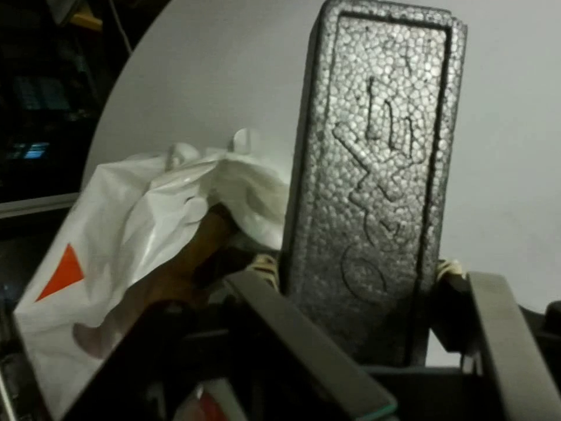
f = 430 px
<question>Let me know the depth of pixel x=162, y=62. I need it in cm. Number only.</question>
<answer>40.9</answer>
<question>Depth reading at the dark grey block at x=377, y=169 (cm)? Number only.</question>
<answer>13.3</answer>
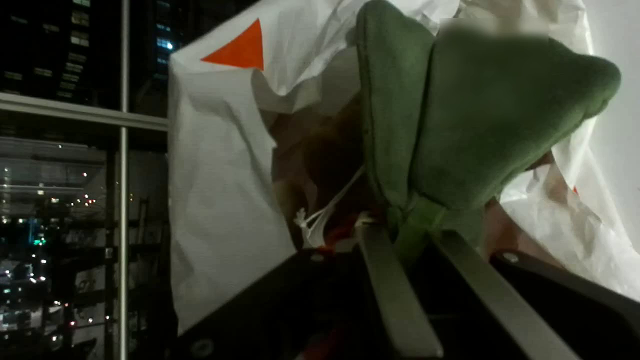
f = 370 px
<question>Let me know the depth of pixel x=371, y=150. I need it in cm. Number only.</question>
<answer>13.2</answer>
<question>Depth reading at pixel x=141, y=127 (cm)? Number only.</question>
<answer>147.7</answer>
